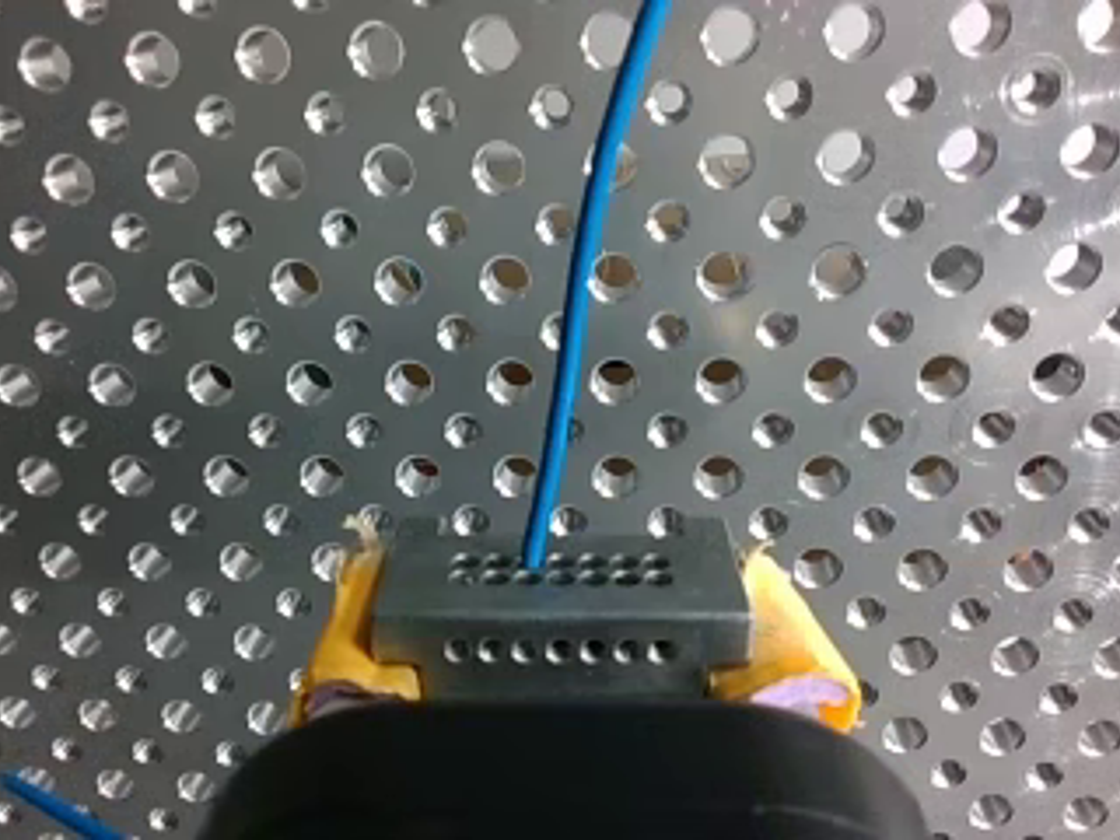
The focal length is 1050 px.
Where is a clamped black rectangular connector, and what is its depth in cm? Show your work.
Location: (614, 624)
Edge pixels: (376, 609), (747, 609)
Apparent size = 747 - 376 = 371 px
Physical size ≈ 4.5 cm
Depth = focal length × physical size / apparent size = 1050 × 4.5 / 371 = 12.7 cm
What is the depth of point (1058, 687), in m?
0.22
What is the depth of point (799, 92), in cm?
18.0
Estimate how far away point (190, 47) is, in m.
0.18
